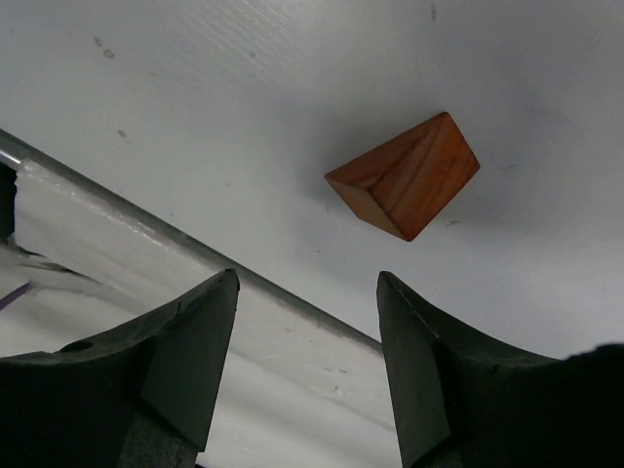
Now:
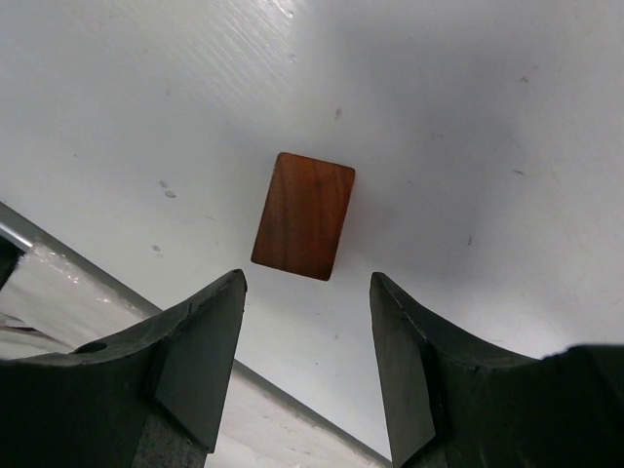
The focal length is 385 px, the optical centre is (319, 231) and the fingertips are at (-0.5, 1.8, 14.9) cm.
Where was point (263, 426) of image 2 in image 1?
[298, 348]
